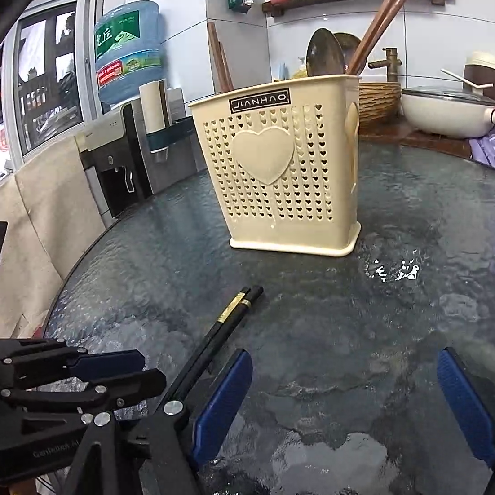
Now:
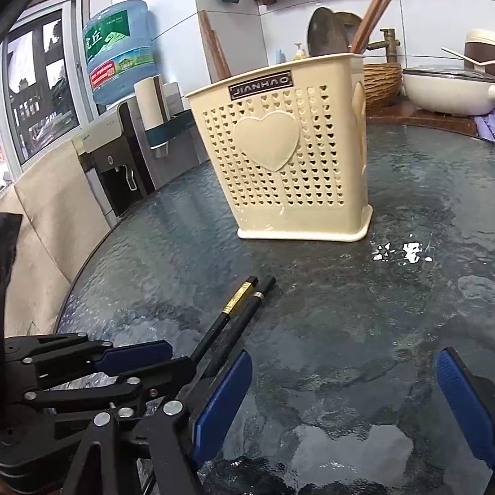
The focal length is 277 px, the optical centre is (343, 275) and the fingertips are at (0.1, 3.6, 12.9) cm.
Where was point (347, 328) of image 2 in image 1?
[329, 339]
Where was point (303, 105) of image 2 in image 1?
[299, 122]
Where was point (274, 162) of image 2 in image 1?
[268, 175]
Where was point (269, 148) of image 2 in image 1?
[264, 161]
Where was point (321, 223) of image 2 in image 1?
[310, 237]
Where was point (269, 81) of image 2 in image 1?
[268, 97]
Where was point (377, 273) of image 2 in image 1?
[360, 288]
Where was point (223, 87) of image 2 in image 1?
[224, 100]
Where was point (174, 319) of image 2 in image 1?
[163, 321]
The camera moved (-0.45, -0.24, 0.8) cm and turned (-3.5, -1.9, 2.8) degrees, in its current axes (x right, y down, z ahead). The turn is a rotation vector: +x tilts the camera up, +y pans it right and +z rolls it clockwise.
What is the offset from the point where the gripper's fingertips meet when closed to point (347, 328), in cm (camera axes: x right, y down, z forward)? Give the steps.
In image 1: (329, 339)
Lens distortion: small
Corrected for the turn = (329, 339) rotated by (3.5, 1.9, -2.8) degrees = (341, 322)
Parallax in x = 341 - 347 = -6 px, too small to triangulate
Estimated depth ≈ 18.1 cm
Right of the camera = (x - centre x) * depth / focal length = (347 - 343) * 18.1 / 277 = 0.3 cm
Down from the camera = (y - centre y) * depth / focal length = (328 - 275) * 18.1 / 277 = 3.5 cm
Offset = (right, down, depth) - fingertips = (0.3, 3.5, 18.1) - (0.1, 3.6, 12.9) = (0.2, -0.1, 5.2) cm
If I closed now, would that point be between the fingertips? no
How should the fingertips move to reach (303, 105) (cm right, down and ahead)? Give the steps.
In image 1: (299, 122)
Lens distortion: too large to triangulate
Estimated depth ≈ 16.4 cm
Right of the camera ≈ -2.7 cm
Down from the camera ≈ -11.8 cm
Offset = (right, down, depth) - fingertips = (-2.7, -11.8, 16.4) - (0.1, 3.6, 12.9) = (-2.8, -15.4, 3.5) cm
If I closed now, would that point be between the fingertips? no
